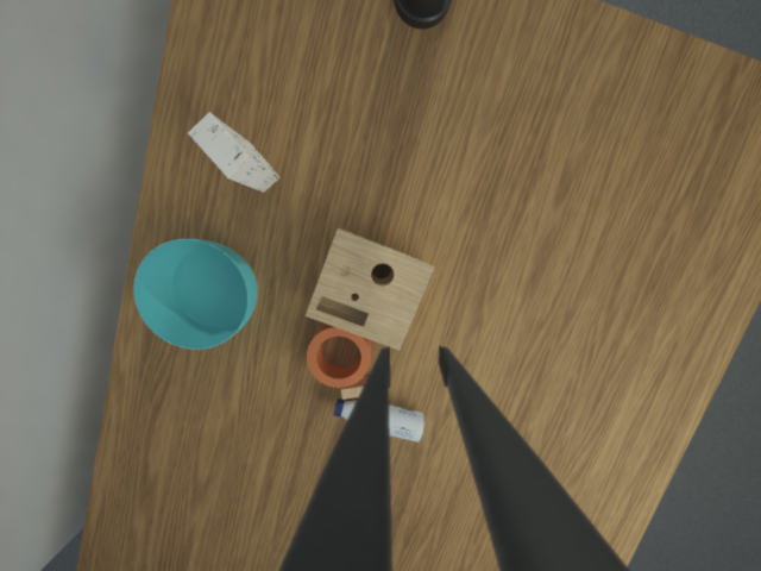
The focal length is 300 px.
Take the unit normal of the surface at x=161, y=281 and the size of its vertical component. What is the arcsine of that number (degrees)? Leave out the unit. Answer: 15
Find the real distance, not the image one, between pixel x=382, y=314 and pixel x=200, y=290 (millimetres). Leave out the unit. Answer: 326
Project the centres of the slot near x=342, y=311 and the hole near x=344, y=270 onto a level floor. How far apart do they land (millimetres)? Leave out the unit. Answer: 63
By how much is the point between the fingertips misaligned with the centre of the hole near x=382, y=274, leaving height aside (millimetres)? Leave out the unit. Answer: 14
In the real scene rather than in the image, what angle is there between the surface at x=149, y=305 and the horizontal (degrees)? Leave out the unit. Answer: 86
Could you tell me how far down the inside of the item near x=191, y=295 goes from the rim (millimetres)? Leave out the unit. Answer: 69
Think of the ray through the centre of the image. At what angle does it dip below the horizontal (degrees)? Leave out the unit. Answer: 80
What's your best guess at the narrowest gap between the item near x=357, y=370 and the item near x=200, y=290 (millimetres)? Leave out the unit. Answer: 107
